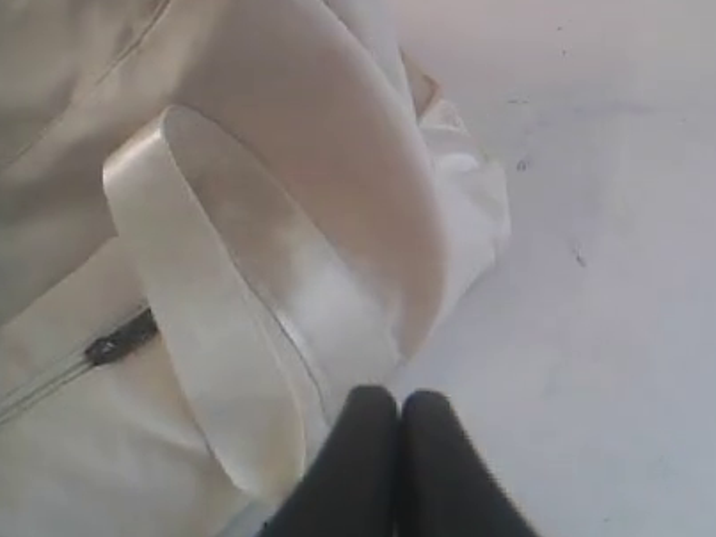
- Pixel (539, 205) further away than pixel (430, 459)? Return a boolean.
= True
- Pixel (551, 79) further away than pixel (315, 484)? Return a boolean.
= True
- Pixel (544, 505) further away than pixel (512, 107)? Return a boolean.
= False
